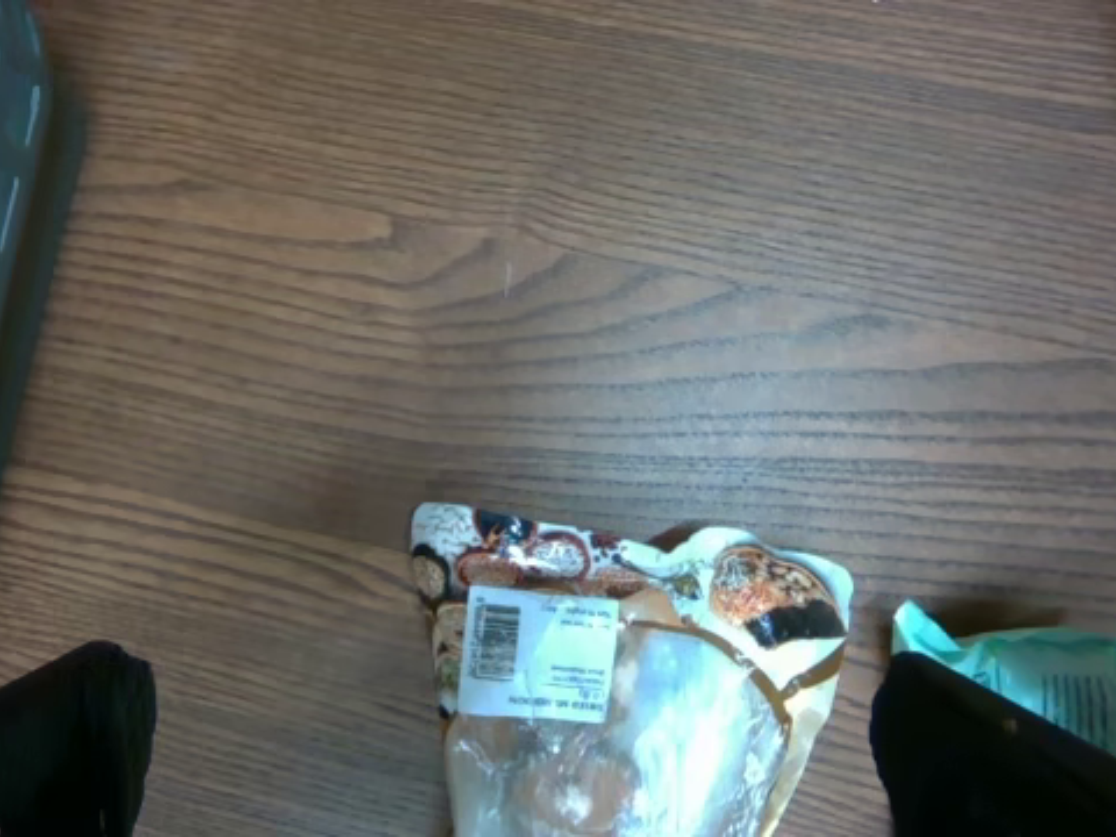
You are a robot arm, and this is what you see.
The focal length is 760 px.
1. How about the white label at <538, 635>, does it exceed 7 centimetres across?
Nope.
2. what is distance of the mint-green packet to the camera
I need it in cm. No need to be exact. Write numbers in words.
Twenty-three centimetres.
